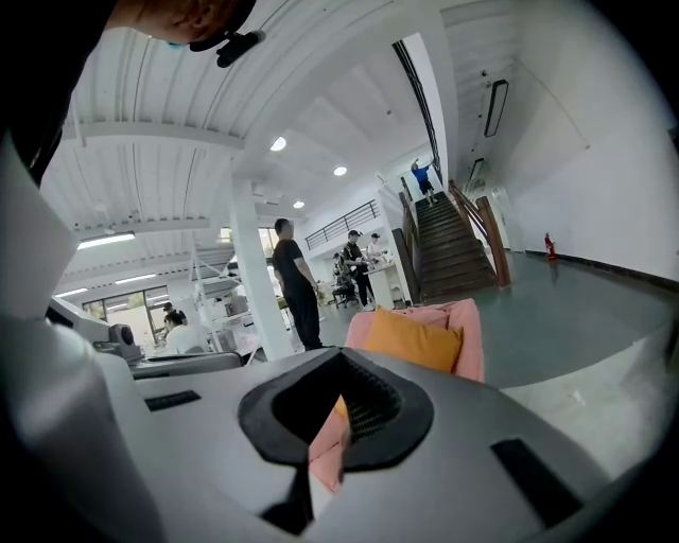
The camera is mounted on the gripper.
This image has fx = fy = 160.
<question>I need to know: is the surface at (218, 280) over 10 ft from the camera? Write 1 for yes and 0 for no.</question>
<answer>0</answer>
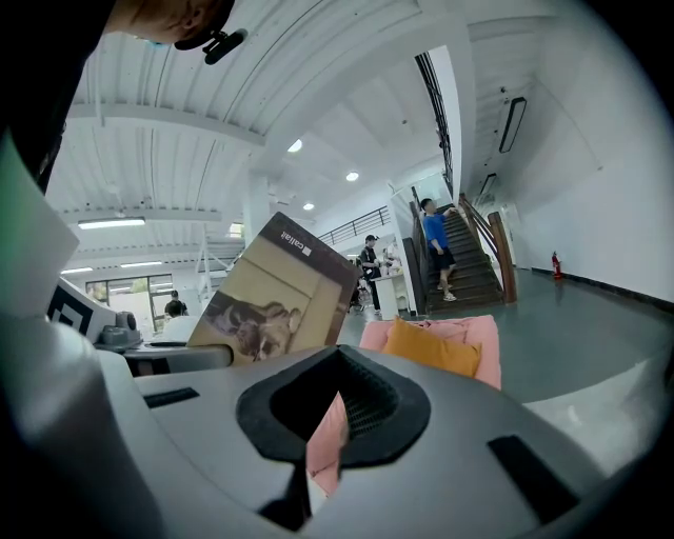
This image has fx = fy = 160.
<question>I need to know: is the surface at (399, 140) over 31 ft from the camera? Write 1 for yes and 0 for no.</question>
<answer>0</answer>
